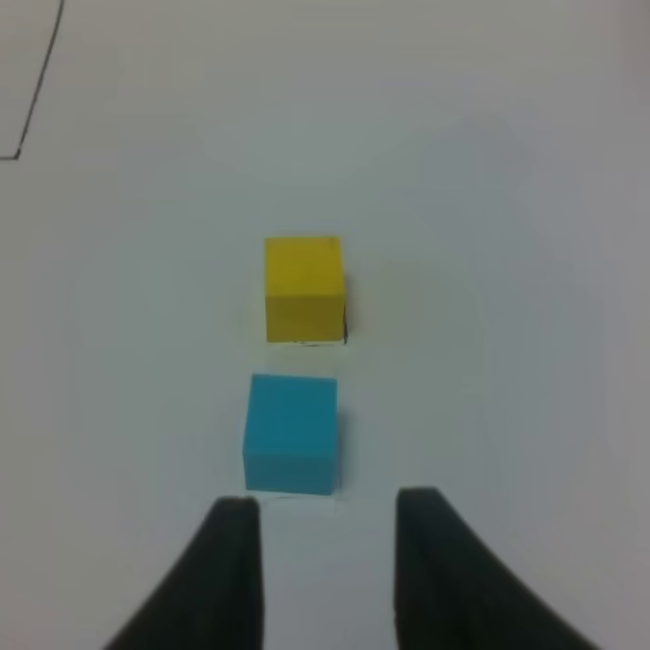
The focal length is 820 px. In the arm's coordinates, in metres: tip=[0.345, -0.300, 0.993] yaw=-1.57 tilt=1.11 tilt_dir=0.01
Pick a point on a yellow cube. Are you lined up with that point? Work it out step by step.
Yellow cube: pixel (305, 287)
Where the gripper would land, going straight down: below the picture
Gap right in the picture ≈ 0.007 m
Gap up in the picture ≈ 0.233 m
Picture right, in the arm's axes = (cos(yaw), sin(yaw)) = (cos(-1.57), sin(-1.57)) = (0.001, -1.000)
Picture up, in the arm's axes = (-sin(yaw), cos(yaw)) = (1.000, 0.001)
Move = gap right × picture right + gap up × picture up = 0.007 × (0.001, -1.000) + 0.233 × (1.000, 0.001) = (0.233, -0.007) m
New position = tip + move = (0.345, -0.300) + (0.233, -0.007) = (0.578, -0.307) m
Distance to move = √(0.233² + (-0.007)²) = 0.233 m
Lined up (within 0.02 m)? 0.233 ≥ 0.02, so no
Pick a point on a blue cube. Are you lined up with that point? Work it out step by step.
Blue cube: pixel (291, 432)
Where the gripper would land, going straight down: below the picture
Gap right in the picture ≈ -0.002 m
Gap up in the picture ≈ 0.149 m
Picture right, in the arm's axes = (cos(yaw), sin(yaw)) = (cos(-1.57), sin(-1.57)) = (0.001, -1.000)
Picture up, in the arm's axes = (-sin(yaw), cos(yaw)) = (1.000, 0.001)
Move = gap right × picture right + gap up × picture up = -0.002 × (0.001, -1.000) + 0.149 × (1.000, 0.001) = (0.149, 0.002) m
New position = tip + move = (0.345, -0.300) + (0.149, 0.002) = (0.494, -0.298) m
Distance to move = √(0.149² + 0.002²) = 0.149 m
Lined up (within 0.02 m)? 0.149 ≥ 0.02, so no
